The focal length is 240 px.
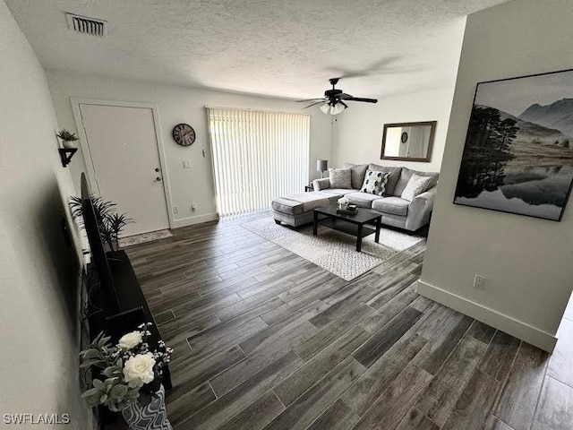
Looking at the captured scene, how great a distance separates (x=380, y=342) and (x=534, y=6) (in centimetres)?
240

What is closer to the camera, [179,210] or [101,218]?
[101,218]

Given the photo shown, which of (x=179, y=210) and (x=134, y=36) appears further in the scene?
(x=179, y=210)

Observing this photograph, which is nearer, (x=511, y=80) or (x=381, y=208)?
(x=511, y=80)

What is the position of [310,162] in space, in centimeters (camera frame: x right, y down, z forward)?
(58, -128, 595)

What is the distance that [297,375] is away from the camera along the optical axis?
5.22 ft

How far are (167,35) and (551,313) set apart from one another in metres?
3.58

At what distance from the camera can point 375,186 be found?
4.64 m

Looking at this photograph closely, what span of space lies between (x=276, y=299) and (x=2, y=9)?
106 inches

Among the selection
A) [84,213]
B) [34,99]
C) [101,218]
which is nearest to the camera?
[84,213]

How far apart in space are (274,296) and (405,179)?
3.45m

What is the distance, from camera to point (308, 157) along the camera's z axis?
19.2ft

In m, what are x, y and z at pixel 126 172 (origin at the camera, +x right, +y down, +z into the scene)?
(-2.42, -0.64, 3.68)

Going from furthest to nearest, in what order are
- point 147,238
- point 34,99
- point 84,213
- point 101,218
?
point 147,238 → point 101,218 → point 34,99 → point 84,213

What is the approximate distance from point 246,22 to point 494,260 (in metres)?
2.64

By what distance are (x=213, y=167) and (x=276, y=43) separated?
264 cm

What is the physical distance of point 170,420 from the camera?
1347mm

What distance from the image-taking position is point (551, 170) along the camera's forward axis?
155 cm

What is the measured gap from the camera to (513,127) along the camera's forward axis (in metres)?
1.64

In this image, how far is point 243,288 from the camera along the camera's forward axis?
2.54m

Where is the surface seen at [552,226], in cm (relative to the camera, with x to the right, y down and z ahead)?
(176, 7, 161)

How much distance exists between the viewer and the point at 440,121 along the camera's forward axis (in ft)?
14.1

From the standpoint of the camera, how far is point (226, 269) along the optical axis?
2910 millimetres
